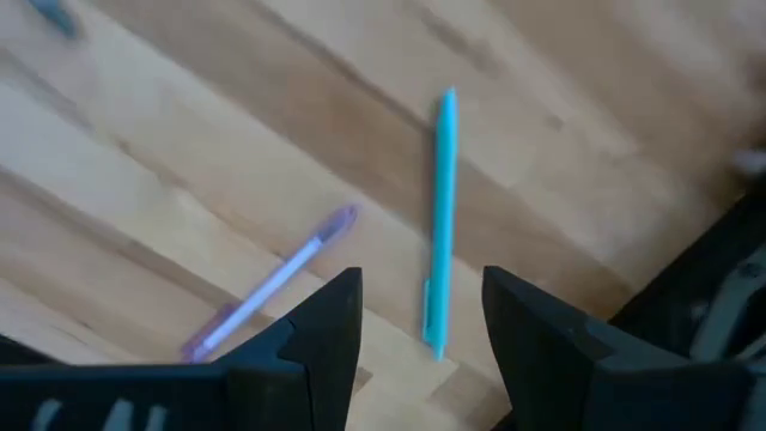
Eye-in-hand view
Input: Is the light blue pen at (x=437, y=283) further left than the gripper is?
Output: No.
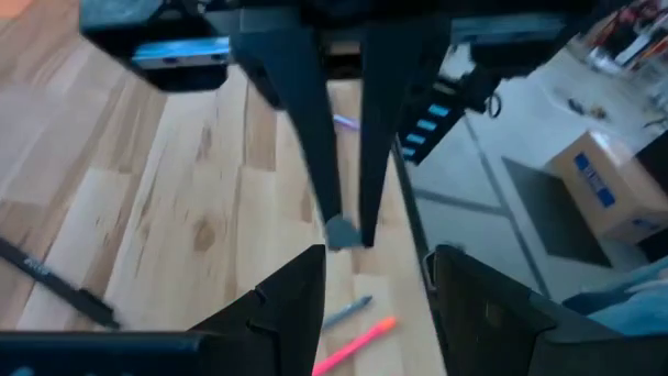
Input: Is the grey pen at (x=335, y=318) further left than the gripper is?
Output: Yes.
